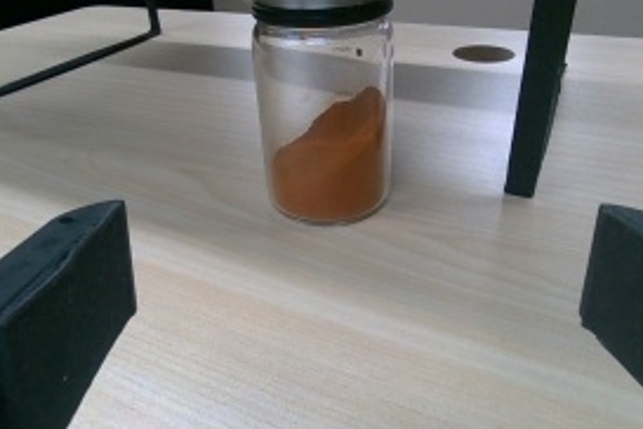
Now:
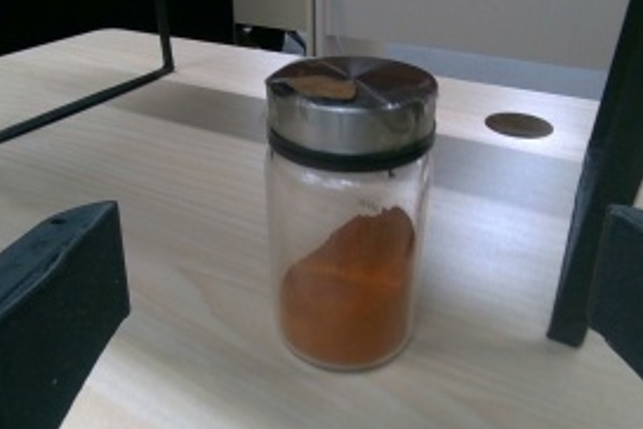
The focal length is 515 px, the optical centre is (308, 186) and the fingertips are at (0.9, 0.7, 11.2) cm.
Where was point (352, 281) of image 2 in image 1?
[333, 149]
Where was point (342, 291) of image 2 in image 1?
[325, 156]
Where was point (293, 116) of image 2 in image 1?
out of view
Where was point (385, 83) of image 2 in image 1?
out of view
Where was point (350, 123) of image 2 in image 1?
out of view
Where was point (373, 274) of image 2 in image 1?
[351, 140]
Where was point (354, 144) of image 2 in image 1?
out of view
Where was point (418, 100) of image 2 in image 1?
out of view
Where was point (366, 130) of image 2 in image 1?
out of view
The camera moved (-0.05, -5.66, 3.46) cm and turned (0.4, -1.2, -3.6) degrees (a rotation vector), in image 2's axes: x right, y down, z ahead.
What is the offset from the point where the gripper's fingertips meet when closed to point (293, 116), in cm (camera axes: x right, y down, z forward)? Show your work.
Same point in image 1: out of view, so can't triangulate
Depth by eye ≈ 16.8 cm
Right of the camera = (x − centre x) × depth / focal length = (293 − 308) × 16.8 / 515 = -0.5 cm
Down from the camera = (y − centre y) × depth / focal length = (116 − 186) × 16.8 / 515 = -2.3 cm
From the fingertips = (right, down, depth) − fingertips = (-0.5, -2.3, 16.8) − (0.9, 0.7, 11.2) = (-1.4, -3.0, 5.6) cm
Would the fingertips close on that exact spot? no
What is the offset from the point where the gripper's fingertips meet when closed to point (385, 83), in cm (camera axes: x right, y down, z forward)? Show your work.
Same point in image 1: out of view, so can't triangulate
Depth by eye ≈ 17.8 cm
Right of the camera = (x − centre x) × depth / focal length = (385 − 308) × 17.8 / 515 = 2.7 cm
Down from the camera = (y − centre y) × depth / focal length = (83 − 186) × 17.8 / 515 = -3.6 cm
From the fingertips = (right, down, depth) − fingertips = (2.7, -3.6, 17.8) − (0.9, 0.7, 11.2) = (1.8, -4.3, 6.6) cm
Would the fingertips close on that exact spot? no
